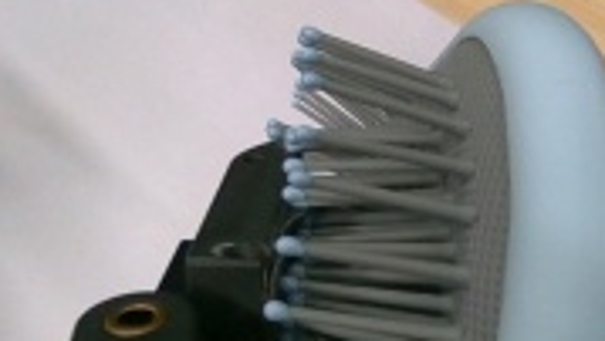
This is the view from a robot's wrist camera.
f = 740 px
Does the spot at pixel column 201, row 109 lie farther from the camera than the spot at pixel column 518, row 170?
Yes

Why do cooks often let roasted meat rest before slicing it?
Resting helps the meat hold on to its juices when it is cut.

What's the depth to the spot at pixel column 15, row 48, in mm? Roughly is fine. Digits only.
500

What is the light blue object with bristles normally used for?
It is used for brushing and detangling hair.

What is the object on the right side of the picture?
A hairbrush

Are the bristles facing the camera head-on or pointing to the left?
The bristles are pointing to the left.

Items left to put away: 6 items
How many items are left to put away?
6 items

